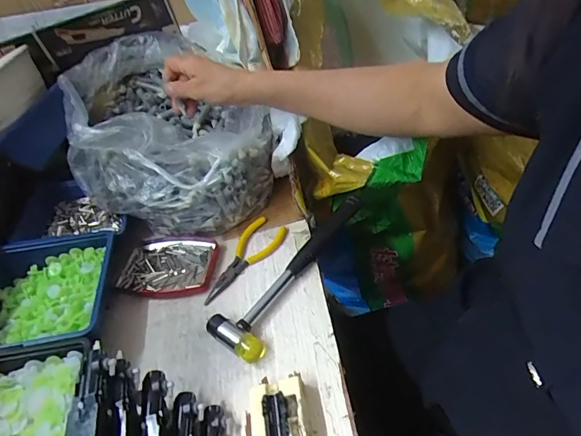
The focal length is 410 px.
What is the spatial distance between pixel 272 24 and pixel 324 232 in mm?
283

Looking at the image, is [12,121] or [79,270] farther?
[12,121]

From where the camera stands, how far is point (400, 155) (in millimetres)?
510

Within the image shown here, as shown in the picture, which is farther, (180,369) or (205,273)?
(205,273)

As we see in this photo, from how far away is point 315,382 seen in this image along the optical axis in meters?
0.372

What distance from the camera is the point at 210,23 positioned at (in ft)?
1.831

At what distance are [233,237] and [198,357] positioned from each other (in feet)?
0.517

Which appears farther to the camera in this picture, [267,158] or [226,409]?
[267,158]

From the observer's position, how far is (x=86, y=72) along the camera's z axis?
599 mm

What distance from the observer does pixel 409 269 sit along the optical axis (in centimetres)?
70.5

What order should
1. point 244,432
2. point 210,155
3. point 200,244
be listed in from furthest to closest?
point 200,244 > point 210,155 > point 244,432

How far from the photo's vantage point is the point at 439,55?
59.0 centimetres

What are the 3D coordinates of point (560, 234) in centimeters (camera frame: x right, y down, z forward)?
(15.2, 1.0, 23.1)

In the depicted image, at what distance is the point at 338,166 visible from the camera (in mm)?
522

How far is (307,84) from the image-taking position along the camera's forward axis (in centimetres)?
44.1

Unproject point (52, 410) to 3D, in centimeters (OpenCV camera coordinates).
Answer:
(-20.9, 16.9, 35.8)

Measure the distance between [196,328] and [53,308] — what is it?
0.538 feet

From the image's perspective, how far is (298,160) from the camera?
569mm

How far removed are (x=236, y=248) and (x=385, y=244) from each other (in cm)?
28.8

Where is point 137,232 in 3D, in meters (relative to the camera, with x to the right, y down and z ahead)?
(-0.195, 0.018, 0.522)

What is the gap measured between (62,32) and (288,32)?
338 mm

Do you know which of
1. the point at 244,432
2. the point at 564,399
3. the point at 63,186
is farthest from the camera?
the point at 63,186

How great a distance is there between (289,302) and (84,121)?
32.2 cm
